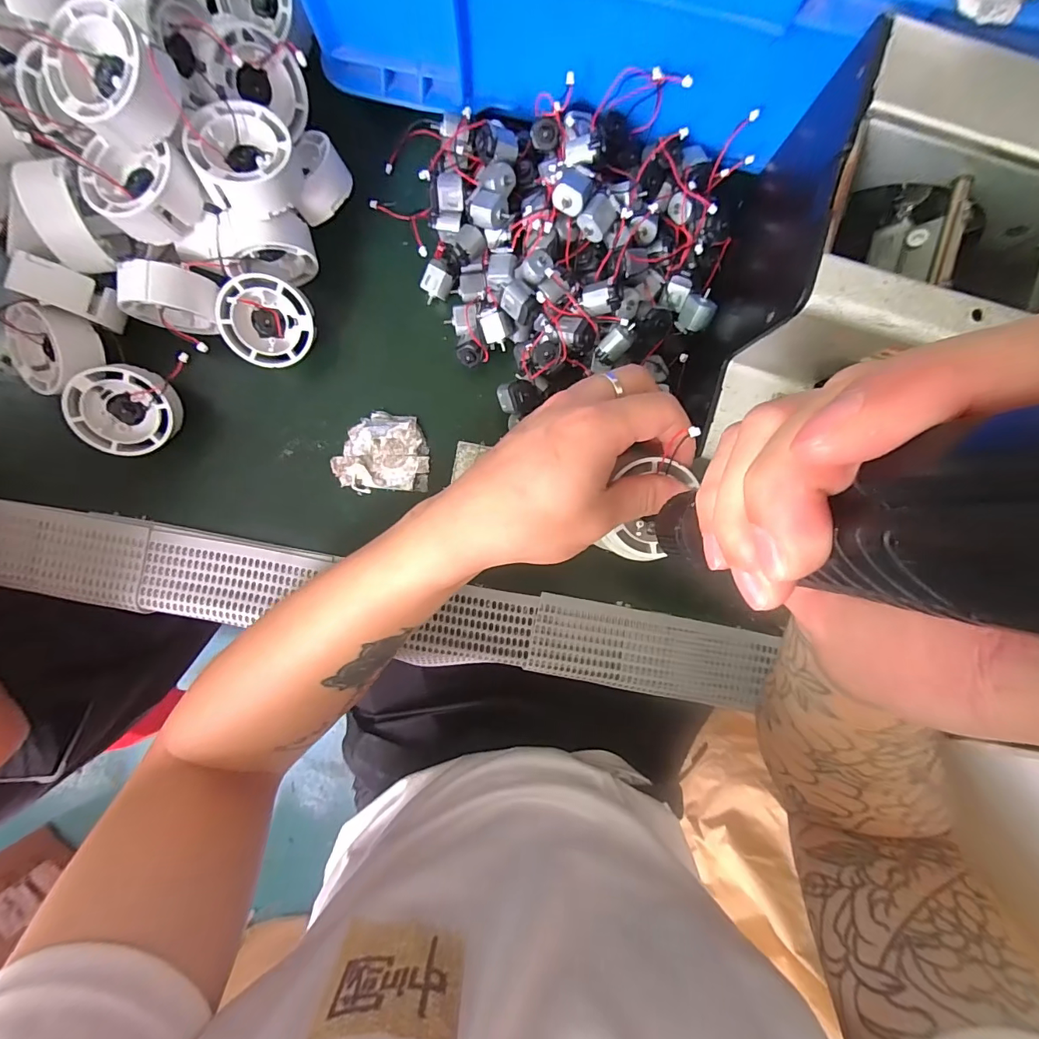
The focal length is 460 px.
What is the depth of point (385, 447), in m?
0.32
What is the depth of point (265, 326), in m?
0.29
